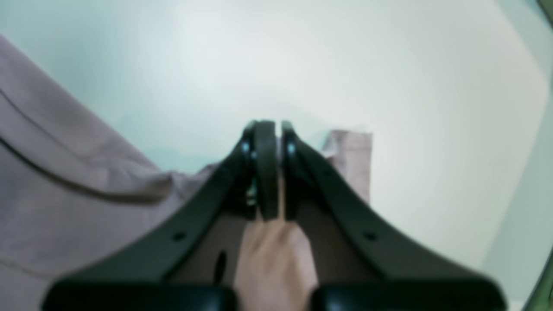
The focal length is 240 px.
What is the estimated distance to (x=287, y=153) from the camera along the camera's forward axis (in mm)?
96

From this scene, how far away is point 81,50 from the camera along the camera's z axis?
16.4 centimetres

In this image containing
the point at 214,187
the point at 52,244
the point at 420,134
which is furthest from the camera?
the point at 420,134

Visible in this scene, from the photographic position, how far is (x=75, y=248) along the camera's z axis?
15.6 cm

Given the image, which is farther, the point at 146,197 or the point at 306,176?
the point at 146,197

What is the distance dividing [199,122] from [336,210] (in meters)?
0.14

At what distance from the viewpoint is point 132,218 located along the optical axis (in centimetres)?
16.5

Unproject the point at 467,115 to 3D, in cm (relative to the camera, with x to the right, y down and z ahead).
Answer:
(20.0, -4.2, 24.7)

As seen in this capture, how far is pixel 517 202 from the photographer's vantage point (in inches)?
10.16

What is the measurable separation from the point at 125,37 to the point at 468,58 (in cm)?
32.8

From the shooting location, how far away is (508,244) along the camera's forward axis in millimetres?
251

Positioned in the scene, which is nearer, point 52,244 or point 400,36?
point 52,244

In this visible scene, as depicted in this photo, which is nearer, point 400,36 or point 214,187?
point 214,187

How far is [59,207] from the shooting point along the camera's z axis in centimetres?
15.4

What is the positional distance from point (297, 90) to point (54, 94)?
0.17 metres

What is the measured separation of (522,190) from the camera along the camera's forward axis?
0.856 ft

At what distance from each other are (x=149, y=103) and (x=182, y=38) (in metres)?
0.06

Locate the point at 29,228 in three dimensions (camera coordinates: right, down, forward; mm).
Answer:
(-161, 47, 151)

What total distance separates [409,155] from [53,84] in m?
0.29

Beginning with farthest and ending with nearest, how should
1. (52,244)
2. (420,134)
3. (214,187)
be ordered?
1. (420,134)
2. (52,244)
3. (214,187)

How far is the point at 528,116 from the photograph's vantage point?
0.886ft

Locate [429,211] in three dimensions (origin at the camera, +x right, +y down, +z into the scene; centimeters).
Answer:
(14.8, 5.4, 22.9)
